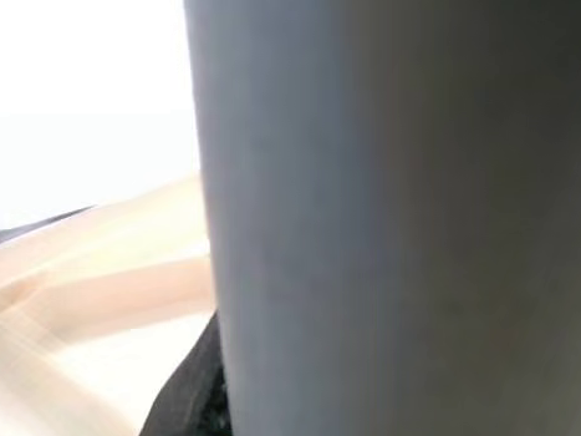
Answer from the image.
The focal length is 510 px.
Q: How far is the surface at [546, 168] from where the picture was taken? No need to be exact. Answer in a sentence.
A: It's 0.04 meters away.
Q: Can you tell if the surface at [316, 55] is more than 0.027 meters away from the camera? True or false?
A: True.
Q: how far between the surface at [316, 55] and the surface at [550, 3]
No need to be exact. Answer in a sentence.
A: It comes to 0.02 meters.
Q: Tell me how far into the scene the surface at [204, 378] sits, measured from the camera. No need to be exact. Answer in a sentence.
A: The camera is 0.07 meters from the surface at [204, 378].
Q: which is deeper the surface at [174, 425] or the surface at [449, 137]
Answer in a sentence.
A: I think the surface at [174, 425].
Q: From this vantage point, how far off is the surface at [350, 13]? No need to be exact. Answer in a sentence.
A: It's roughly 0.04 meters from the lens.
